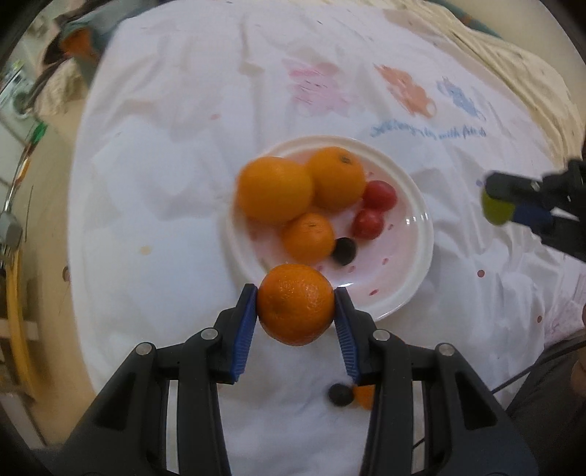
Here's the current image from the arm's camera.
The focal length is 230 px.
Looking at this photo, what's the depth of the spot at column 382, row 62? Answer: Approx. 31.6 centimetres.
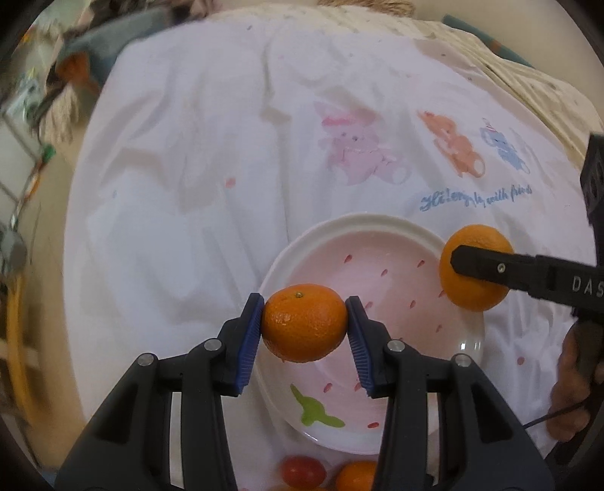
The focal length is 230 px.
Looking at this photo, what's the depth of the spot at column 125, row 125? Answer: Approx. 20.3 centimetres.
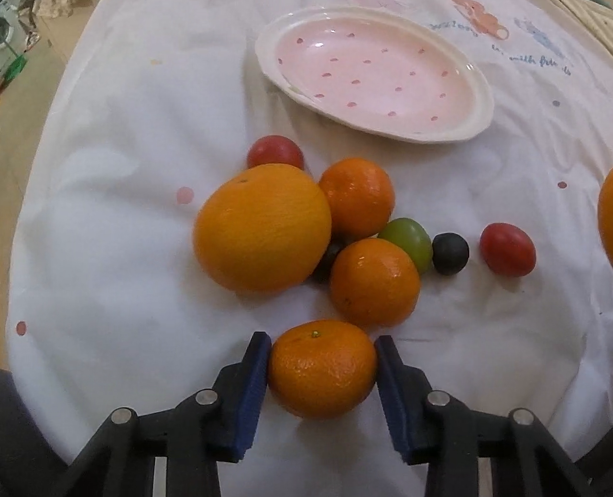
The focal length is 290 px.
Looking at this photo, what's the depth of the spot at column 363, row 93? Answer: Approx. 20.9 centimetres.
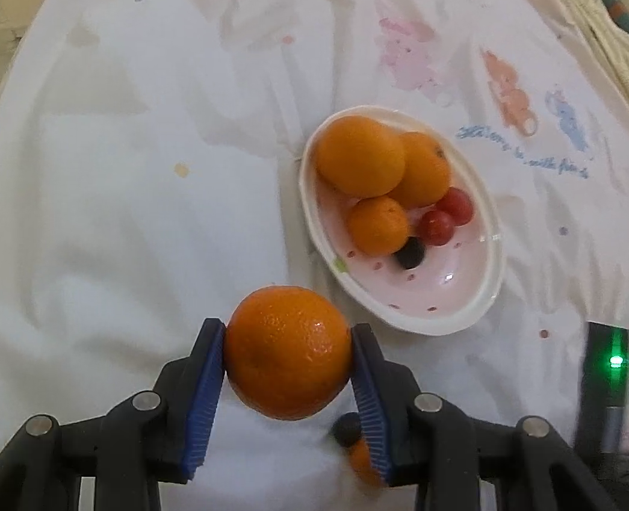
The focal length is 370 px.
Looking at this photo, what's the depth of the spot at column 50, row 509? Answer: Approx. 4.3 centimetres.
